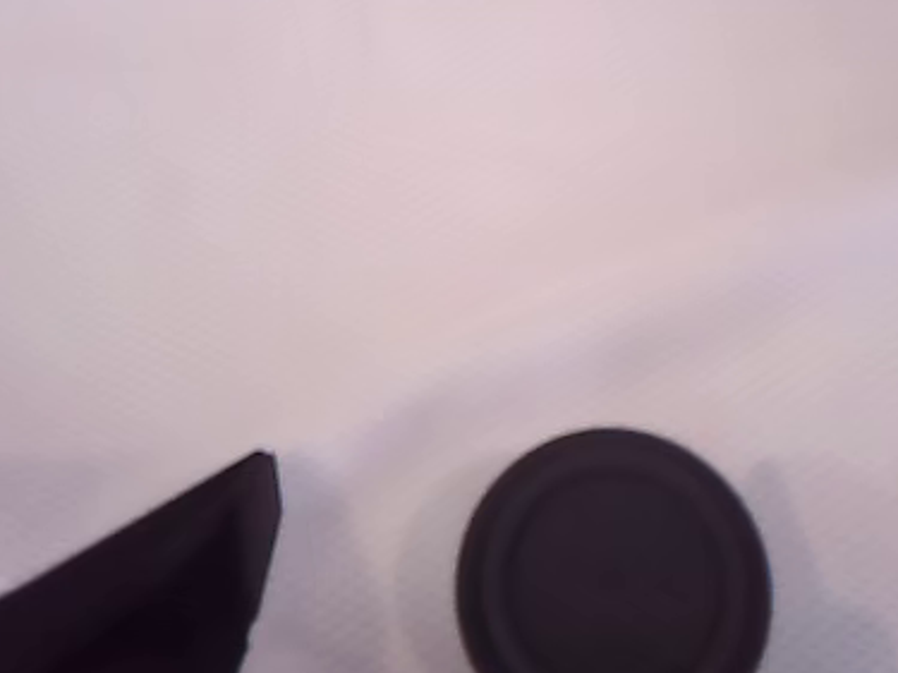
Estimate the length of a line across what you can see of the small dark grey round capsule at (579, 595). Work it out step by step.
True span: about 3.4 cm
Edges: (456, 595), (769, 595)
Span in the image = 769 - 456 = 313 px
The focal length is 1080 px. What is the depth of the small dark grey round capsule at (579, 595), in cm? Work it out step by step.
Depth = focal length * true span / span in the image = 1080 * 3.4 / 313 = 11.7 cm
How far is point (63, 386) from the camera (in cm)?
16.6
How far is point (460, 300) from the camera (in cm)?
17.2
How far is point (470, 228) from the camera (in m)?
0.177
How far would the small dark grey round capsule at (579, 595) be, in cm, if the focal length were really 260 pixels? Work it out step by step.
Depth = focal length * true span / span in the image = 260 * 3.4 / 313 = 2.8 cm
